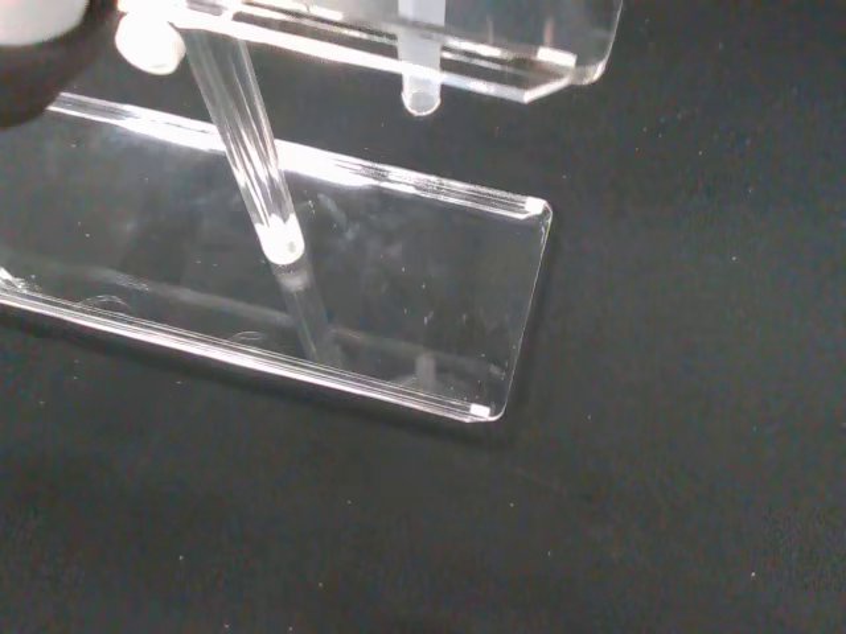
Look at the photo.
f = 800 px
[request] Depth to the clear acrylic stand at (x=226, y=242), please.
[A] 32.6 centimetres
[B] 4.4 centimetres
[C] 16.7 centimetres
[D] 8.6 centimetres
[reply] A
